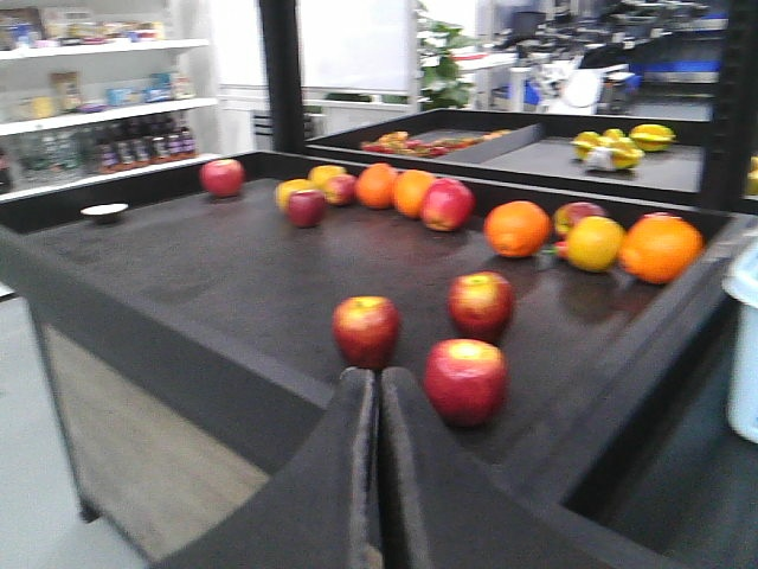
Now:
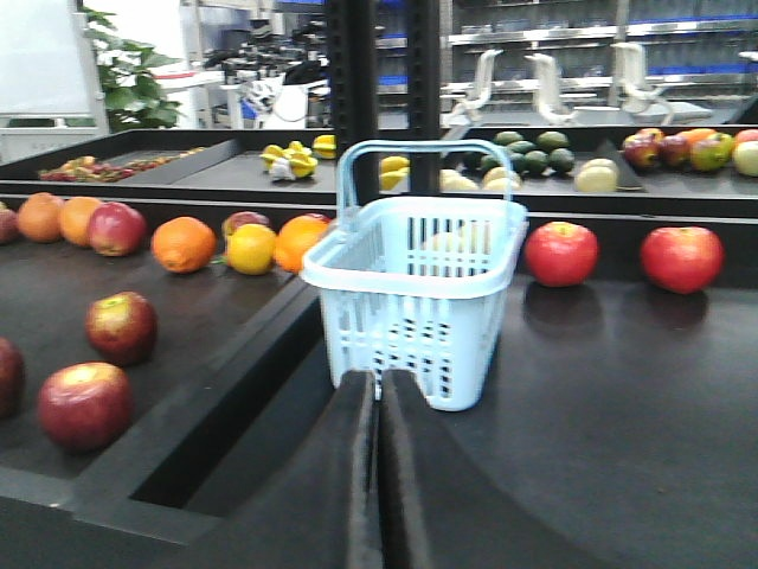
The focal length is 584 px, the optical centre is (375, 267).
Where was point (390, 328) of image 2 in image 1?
out of view
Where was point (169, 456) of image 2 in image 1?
[588, 468]
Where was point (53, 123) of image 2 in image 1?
[371, 99]
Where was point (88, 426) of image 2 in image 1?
[473, 404]
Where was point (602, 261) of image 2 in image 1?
out of view
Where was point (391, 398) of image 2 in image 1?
on the gripper
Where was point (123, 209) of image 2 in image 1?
[456, 186]
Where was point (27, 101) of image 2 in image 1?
[353, 77]
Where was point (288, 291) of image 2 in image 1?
[668, 300]
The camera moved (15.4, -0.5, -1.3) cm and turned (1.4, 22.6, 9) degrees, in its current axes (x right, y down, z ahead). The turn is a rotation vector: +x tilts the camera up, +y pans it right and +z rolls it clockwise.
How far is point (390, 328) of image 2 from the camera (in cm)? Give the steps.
In image 1: out of view, so can't triangulate
Depth ≈ 54.6 cm
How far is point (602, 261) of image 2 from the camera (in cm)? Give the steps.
In image 1: out of view, so can't triangulate
Depth ≈ 90.9 cm
